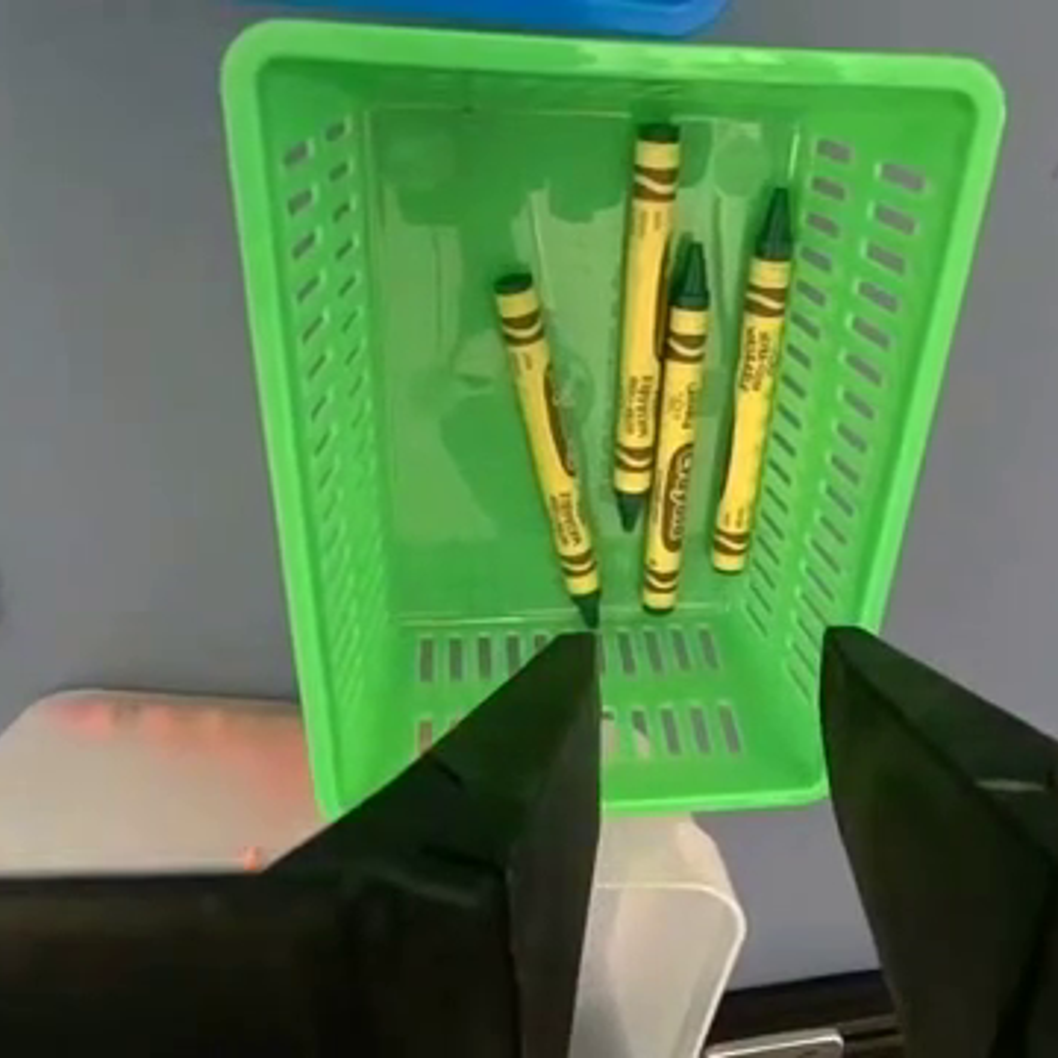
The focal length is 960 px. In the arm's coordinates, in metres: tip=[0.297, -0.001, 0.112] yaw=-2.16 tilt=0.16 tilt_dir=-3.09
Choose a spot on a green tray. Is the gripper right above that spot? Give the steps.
Green tray: at (606, 412)
Where the gripper would land: (612, 368)
Gap right in the image ≈ -0.001 m
Gap up in the image ≈ -0.013 m
Image right, in the arm's axes = (cos(yaw), sin(yaw)) = (cos(-2.16), sin(-2.16)) = (-0.556, -0.831)
Image up, in the arm's axes = (-sin(yaw), cos(yaw)) = (0.831, -0.556)
Move = gap right × image right + gap up × image up = -0.001 × (-0.556, -0.831) + (-0.013) × (0.831, -0.556) = (-0.010, 0.008) m
Goal = tip + move = (0.297, -0.001) + (-0.010, 0.008) = (0.287, 0.007) m
Length of the move = √((-0.010)² + 0.008²) = 0.013 m
Lined up (within 0.02 m)? 0.013 < 0.02, so yes
